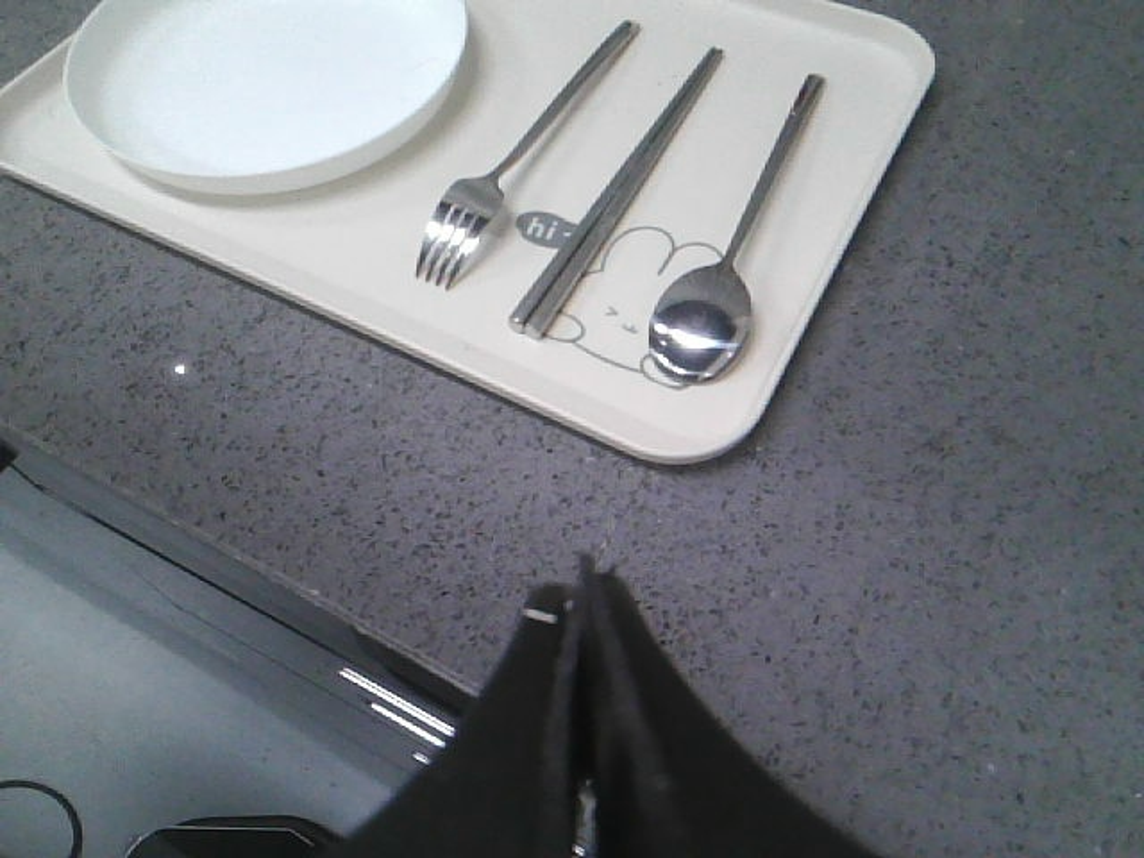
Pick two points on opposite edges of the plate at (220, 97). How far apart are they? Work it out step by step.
Actual span: about 17.1 cm
Edges: (67, 96), (444, 96)
Span in pixels = 444 - 67 = 377 px
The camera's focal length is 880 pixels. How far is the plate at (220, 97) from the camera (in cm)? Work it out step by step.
Depth = focal length * actual span / span in pixels = 880 * 17.1 / 377 = 39.9 cm
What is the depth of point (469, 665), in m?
0.272
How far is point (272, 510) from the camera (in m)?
0.303
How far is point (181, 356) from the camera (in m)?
0.339
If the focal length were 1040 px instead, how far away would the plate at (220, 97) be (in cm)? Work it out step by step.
Depth = focal length * actual span / span in pixels = 1040 * 17.1 / 377 = 47.2 cm
